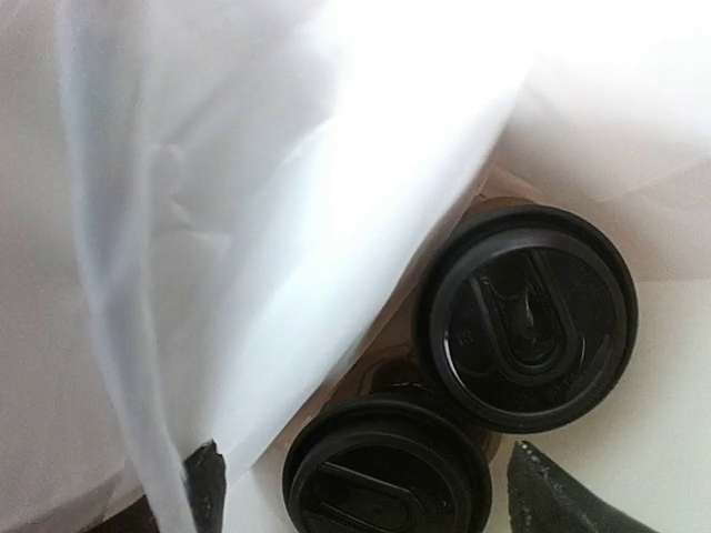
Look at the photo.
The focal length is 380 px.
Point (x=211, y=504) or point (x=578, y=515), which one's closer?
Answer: point (x=578, y=515)
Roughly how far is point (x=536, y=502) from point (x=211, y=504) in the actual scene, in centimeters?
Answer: 8.4 centimeters
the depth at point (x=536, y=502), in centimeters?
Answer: 7.4 centimeters
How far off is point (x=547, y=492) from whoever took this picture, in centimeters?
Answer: 6.8 centimeters
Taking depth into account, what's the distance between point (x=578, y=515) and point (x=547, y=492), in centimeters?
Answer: 1.3 centimeters
